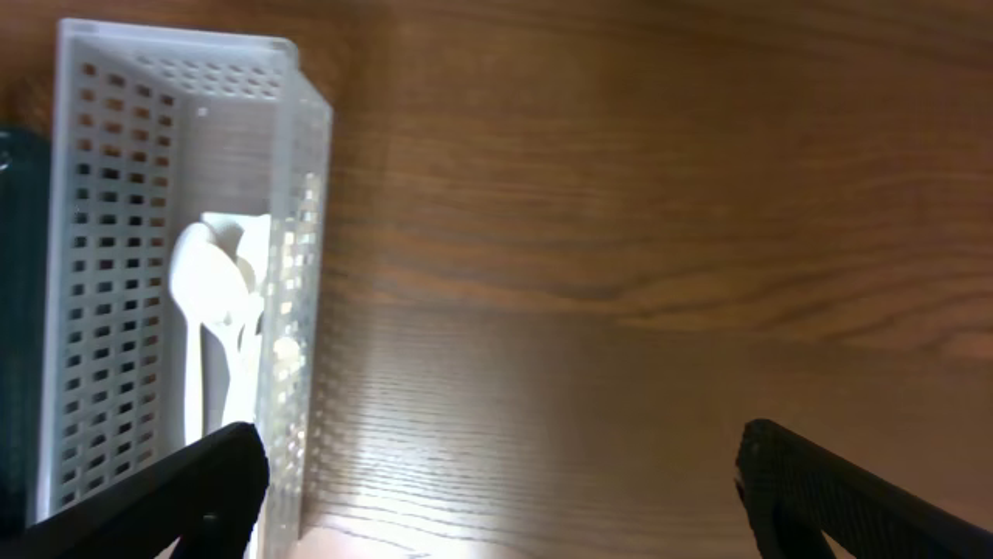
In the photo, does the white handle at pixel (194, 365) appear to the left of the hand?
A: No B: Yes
B
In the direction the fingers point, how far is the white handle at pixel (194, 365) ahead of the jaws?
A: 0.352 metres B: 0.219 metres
B
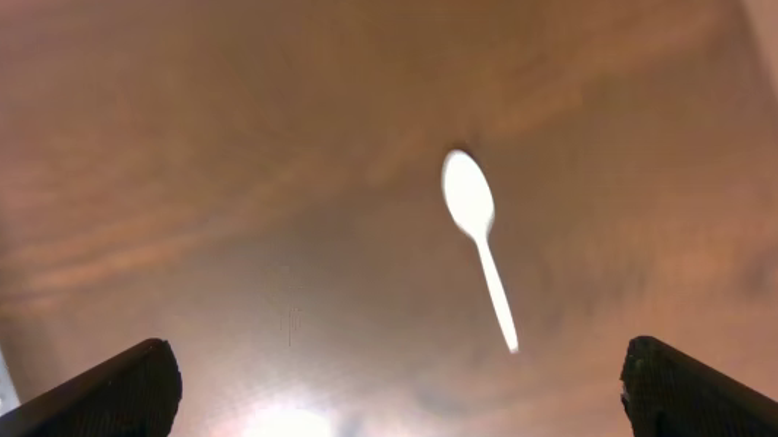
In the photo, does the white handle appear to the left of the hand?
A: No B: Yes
A
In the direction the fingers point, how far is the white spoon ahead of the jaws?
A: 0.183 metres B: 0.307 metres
B
